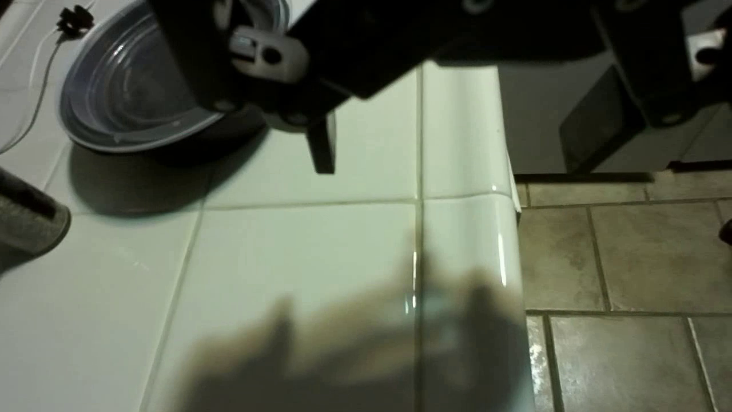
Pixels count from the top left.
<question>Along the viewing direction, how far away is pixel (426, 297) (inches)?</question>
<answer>It's about 10.5in away.</answer>
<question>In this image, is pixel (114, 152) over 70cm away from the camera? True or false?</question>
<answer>False</answer>
